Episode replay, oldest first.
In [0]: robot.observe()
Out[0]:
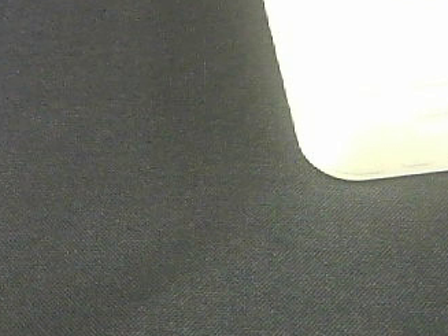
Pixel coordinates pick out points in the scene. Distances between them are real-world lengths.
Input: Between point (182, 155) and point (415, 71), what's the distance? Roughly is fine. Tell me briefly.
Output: Looks like 6 inches.
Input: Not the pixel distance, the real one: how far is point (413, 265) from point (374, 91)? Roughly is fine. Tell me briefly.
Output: 4 inches
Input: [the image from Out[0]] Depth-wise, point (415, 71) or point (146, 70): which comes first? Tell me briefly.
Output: Point (415, 71) is the nearer one.
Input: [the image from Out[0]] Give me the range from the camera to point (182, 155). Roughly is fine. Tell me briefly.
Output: Its depth is about 17 inches.
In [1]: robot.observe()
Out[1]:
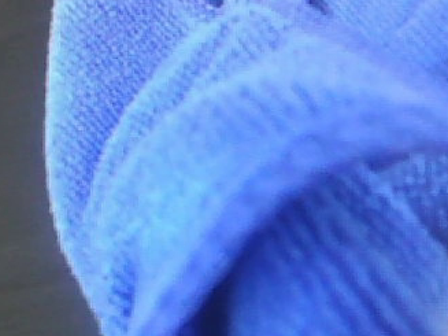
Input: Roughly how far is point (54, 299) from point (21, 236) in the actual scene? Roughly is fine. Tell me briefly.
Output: Roughly 3 inches in a straight line.
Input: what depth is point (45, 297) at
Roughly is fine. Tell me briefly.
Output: Roughly 23 inches from the viewpoint.
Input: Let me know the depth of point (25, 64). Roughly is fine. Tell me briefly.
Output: It's about 29 inches away.
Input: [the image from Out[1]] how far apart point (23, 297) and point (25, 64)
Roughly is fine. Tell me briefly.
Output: It comes to 11 inches.
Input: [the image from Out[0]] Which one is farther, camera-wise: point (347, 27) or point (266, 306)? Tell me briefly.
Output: Point (266, 306), by depth.
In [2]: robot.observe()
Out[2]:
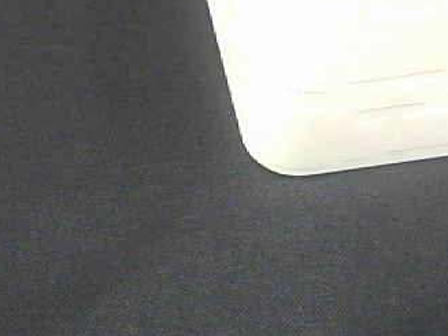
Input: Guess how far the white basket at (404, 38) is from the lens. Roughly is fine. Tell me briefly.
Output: 12 inches.
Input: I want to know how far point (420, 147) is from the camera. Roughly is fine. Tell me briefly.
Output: It's 16 inches away.
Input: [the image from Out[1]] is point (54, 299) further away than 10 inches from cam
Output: Yep
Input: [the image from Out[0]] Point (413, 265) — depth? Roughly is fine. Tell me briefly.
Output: Around 15 inches.
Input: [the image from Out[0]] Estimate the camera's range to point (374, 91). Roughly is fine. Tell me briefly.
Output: It's roughly 13 inches from the lens.
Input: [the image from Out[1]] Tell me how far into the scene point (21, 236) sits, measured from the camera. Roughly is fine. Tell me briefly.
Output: Around 25 inches.
